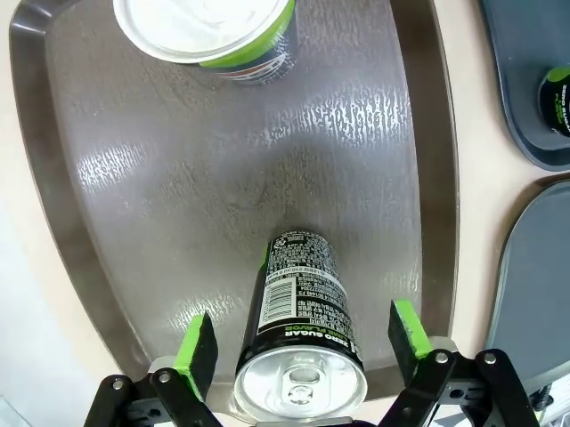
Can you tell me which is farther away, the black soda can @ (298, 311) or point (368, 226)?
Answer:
point (368, 226)
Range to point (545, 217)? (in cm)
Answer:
20.7
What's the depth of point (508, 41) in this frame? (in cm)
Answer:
15.8
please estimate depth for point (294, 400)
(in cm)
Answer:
11.3
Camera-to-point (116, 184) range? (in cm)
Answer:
20.8
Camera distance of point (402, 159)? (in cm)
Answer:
19.6
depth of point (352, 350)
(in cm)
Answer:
11.5
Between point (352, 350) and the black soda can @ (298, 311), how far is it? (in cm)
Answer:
2.6
